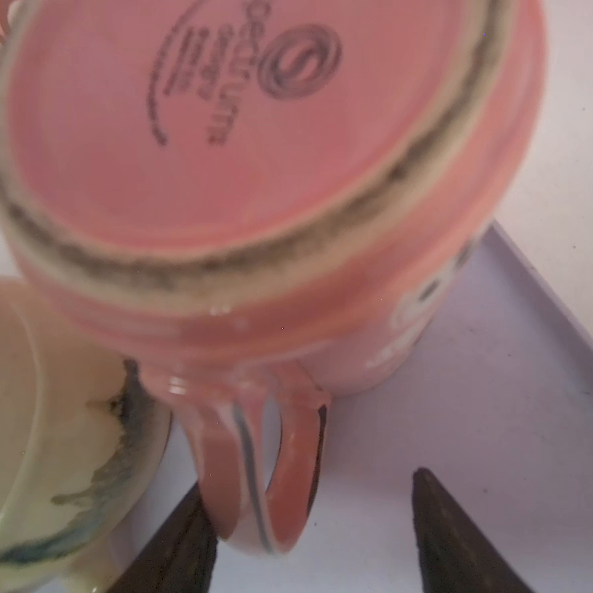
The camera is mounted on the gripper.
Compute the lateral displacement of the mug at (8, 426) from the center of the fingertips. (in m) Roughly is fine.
0.08 m to the left
